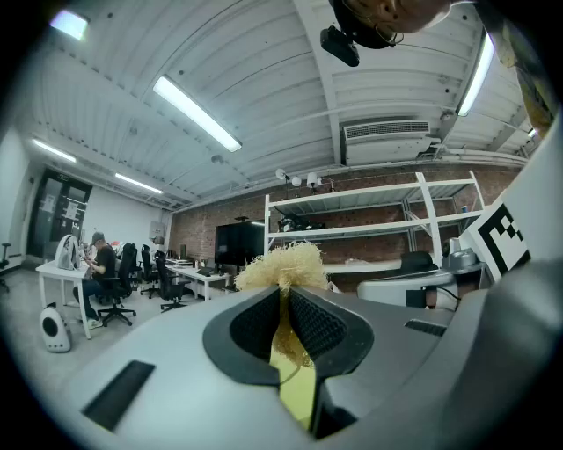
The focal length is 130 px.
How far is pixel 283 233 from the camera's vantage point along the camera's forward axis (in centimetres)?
165.5

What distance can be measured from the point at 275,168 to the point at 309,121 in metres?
1.237

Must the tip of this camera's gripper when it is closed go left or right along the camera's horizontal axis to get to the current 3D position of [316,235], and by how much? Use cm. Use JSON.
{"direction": "right", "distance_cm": 40.3}

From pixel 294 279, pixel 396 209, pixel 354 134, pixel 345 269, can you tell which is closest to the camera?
pixel 294 279

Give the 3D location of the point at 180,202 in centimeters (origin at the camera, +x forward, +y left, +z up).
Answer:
(376.6, 333.4, 60.6)

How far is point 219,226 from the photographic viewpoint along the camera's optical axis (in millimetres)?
2408

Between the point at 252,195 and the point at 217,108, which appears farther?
the point at 252,195

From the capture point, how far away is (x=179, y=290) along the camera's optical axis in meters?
1.835

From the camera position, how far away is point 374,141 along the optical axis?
1.492 m

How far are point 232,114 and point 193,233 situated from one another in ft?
10.686

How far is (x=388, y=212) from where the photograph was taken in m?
1.761

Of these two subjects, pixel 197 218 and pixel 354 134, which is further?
pixel 197 218

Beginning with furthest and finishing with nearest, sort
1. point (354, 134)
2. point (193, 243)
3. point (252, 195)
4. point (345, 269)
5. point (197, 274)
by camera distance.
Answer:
1. point (193, 243)
2. point (252, 195)
3. point (197, 274)
4. point (354, 134)
5. point (345, 269)

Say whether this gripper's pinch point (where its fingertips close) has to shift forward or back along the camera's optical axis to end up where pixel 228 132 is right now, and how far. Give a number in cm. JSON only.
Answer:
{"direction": "forward", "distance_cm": 122.1}

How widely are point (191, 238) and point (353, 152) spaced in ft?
14.294

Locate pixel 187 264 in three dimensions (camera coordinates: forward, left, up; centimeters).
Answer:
(291.4, 240.7, -111.8)

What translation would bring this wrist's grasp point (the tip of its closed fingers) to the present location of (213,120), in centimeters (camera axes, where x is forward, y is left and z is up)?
(102.4, 74.0, 113.2)

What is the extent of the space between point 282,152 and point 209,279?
2.620 metres

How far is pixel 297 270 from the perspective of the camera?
0.102 m

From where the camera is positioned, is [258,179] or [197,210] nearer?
[258,179]

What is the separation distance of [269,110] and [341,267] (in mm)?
2106

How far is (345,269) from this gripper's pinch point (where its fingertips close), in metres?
1.414

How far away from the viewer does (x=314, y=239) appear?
2.106m

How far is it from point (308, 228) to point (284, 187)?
1275 mm

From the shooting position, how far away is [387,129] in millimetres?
1271

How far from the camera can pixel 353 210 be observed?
199.6 centimetres

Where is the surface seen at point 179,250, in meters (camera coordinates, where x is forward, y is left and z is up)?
(3.554, 3.249, -0.931)
